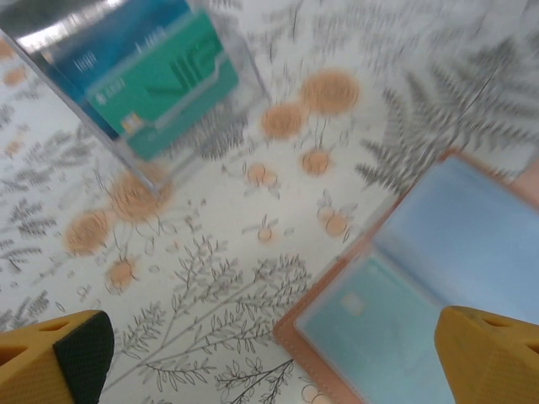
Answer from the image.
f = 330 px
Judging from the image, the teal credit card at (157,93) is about 3.4 inches long.
